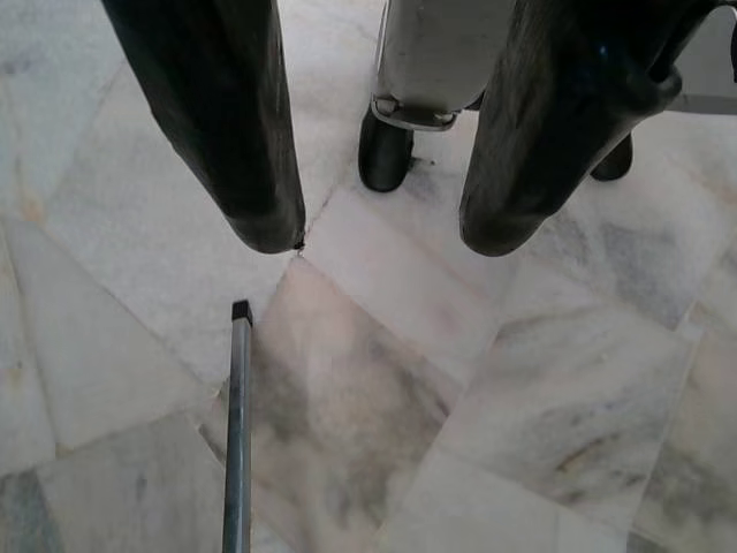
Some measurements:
From the viewpoint of this photo, the spot at pixel (82, 480) is 62 cm away.
The distance from the thin metal bar at (237, 438) to the spot at pixel (393, 272) is 29 cm.
When the spot at pixel (320, 176) and the thin metal bar at (237, 438) are compared by camera distance, the farther is the spot at pixel (320, 176).
The z-distance from the camera to the spot at pixel (572, 530) is 67 cm.
The spot at pixel (636, 292) sits 65 cm from the camera.
